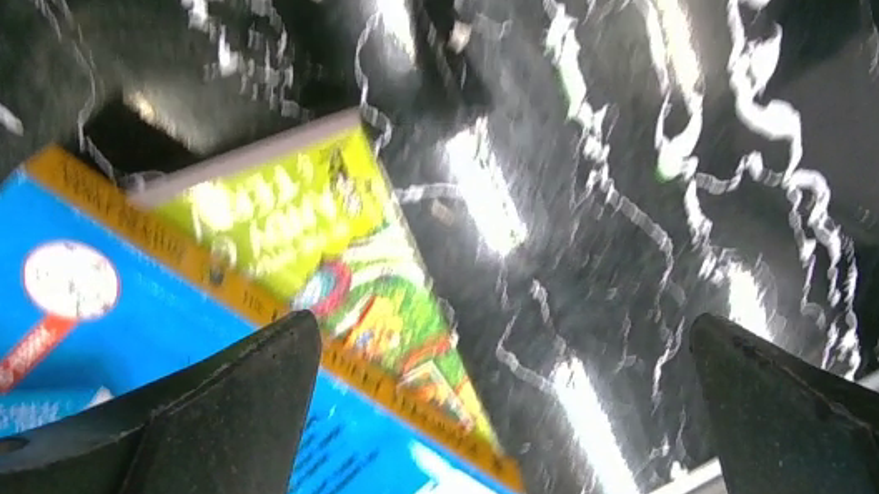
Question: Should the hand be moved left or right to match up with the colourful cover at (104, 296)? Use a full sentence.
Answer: To reach the colourful cover at (104, 296), the hand has to go left.

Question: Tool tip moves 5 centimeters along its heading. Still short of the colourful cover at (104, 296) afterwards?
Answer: no

